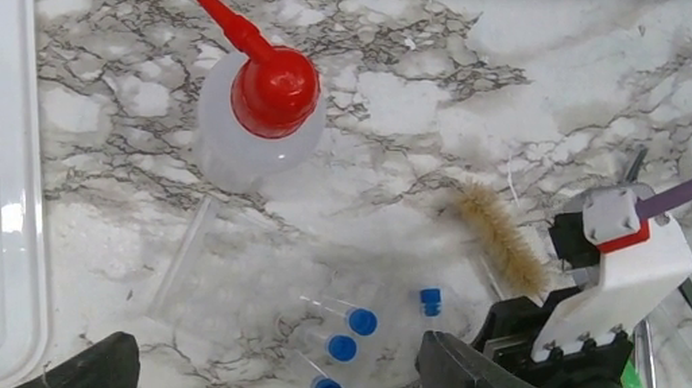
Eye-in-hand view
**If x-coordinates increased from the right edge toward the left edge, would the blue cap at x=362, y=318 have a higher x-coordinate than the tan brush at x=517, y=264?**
yes

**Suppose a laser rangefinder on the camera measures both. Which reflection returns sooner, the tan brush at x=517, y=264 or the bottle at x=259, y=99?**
the bottle

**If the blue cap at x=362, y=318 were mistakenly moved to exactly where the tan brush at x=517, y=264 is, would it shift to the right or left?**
right

